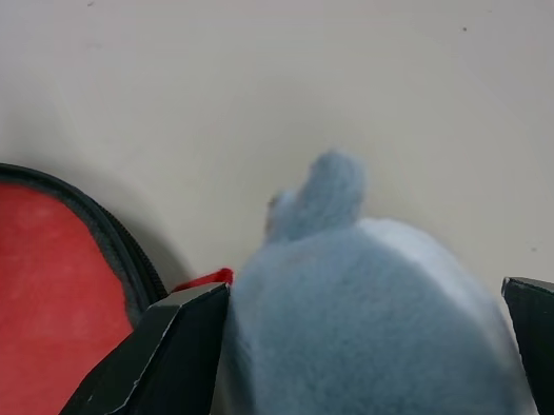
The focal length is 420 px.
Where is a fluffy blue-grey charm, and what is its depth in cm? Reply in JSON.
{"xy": [371, 373], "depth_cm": 7.8}
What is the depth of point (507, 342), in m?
0.091
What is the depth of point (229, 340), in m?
0.093
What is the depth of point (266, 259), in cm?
9.4
